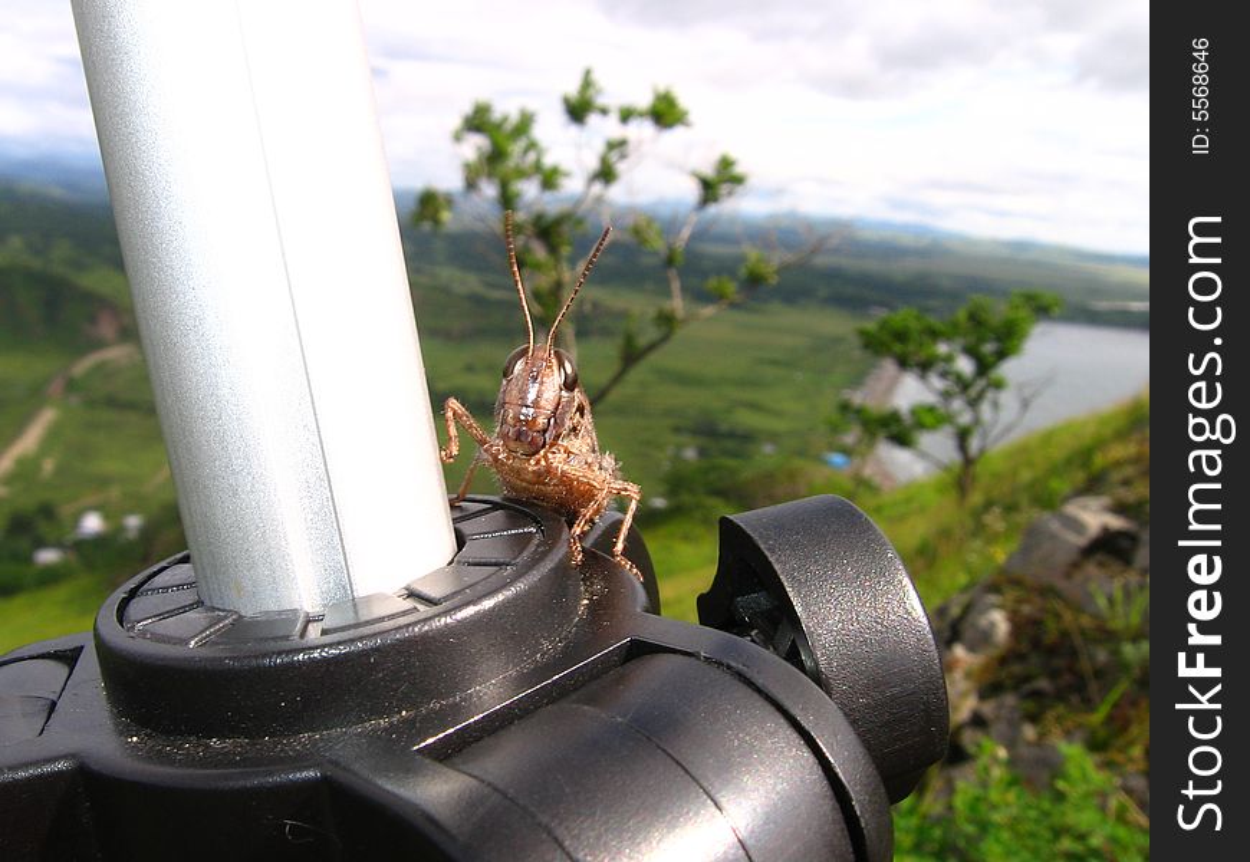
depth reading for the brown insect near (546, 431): 105 mm
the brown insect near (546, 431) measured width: 13 mm
